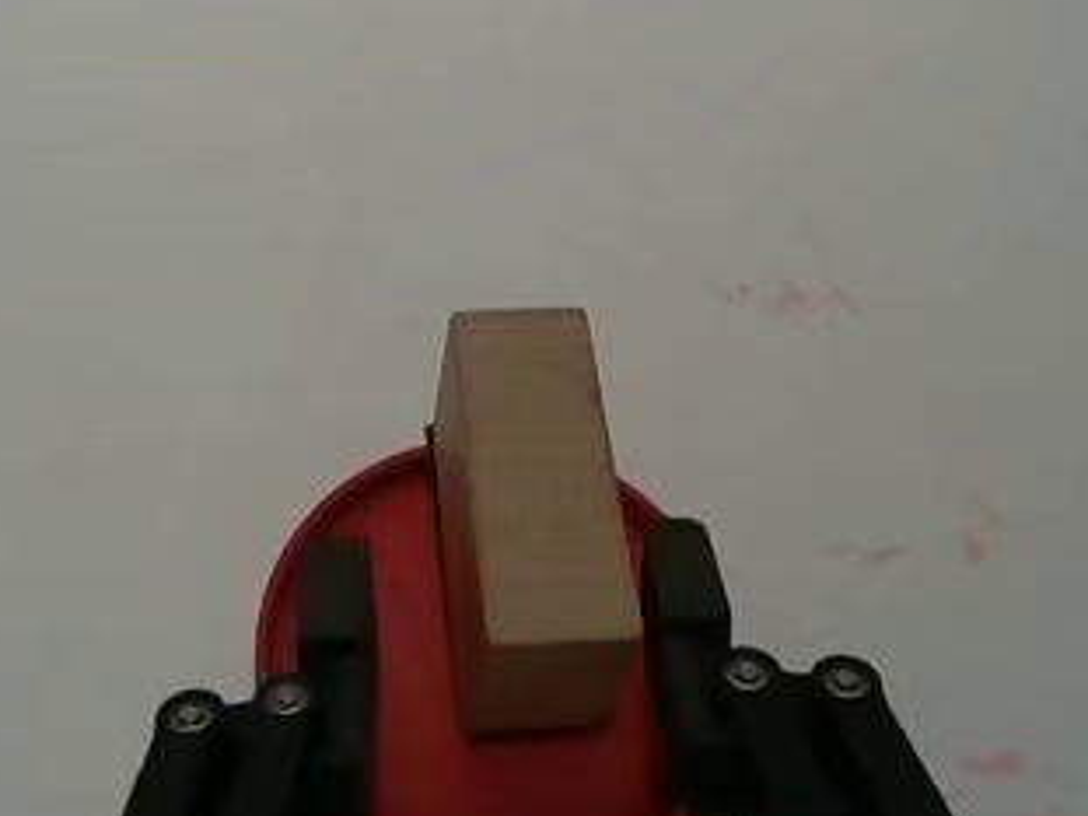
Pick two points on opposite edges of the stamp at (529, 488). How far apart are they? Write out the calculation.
Actual size ≈ 5.1 cm
Edge pixels: (510, 310), (556, 732)
Size in the image = √((556 - 510)² + (732 - 310)²) = 424 px
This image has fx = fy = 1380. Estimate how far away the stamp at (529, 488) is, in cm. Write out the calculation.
Distance from the camera = focal length · actual size / size in the image = 1380 · 5.1 / 424 = 16.6 cm
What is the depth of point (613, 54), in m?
0.288
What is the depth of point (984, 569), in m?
0.217
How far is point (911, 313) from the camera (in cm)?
25.0
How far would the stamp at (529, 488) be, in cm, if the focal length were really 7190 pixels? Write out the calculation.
Distance from the camera = focal length · actual size / size in the image = 7190 · 5.1 / 424 = 86.5 cm
